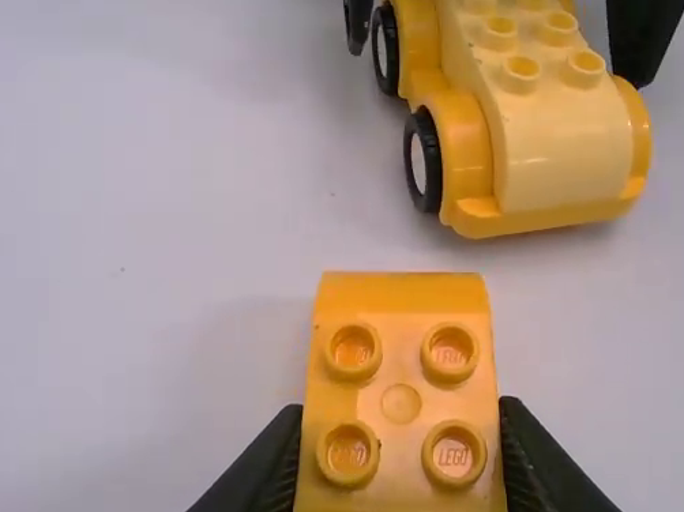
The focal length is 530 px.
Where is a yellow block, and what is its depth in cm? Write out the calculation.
Pixel: (401, 458)
Endpoints: (303, 417), (498, 417)
Apparent size = 498 - 303 = 195 px
Real size ~ 3.2 cm
Distance from the camera = focal length * real size / apparent size = 530 * 3.2 / 195 = 8.7 cm
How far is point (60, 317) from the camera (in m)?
0.125
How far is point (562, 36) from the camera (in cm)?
13.2
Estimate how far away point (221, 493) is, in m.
0.063
